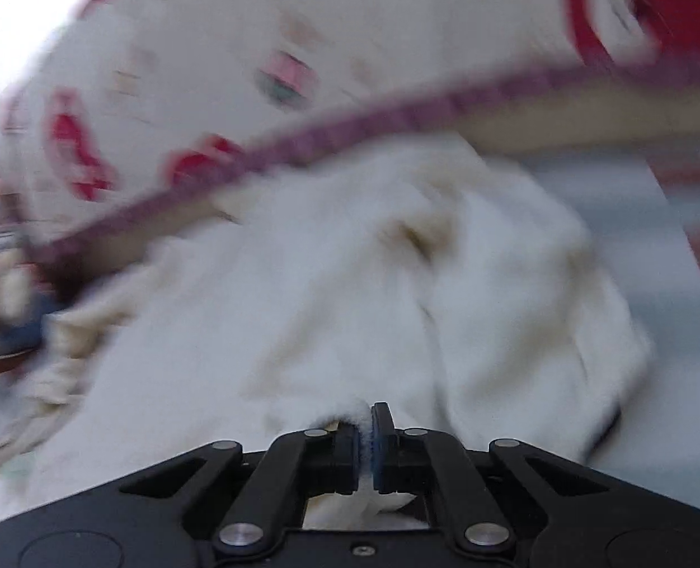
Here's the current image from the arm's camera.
> Of the two, the spot at pixel (298, 187) and the spot at pixel (426, 7), which is closest to the camera?
spot at pixel (426, 7)
> Of the two, the spot at pixel (106, 110) and the spot at pixel (410, 214), which is closest to the camera?
spot at pixel (410, 214)
> Of the two, the spot at pixel (266, 90) and the spot at pixel (518, 425), which is closest to the camera?
spot at pixel (518, 425)
> Judging from the image, how far is the spot at pixel (106, 110) from the spot at pixel (410, 214) in inches?
23.7
> Taking depth into account, what's the distance between the spot at pixel (266, 90) and the spot at pixel (518, 425) in inches?
19.5
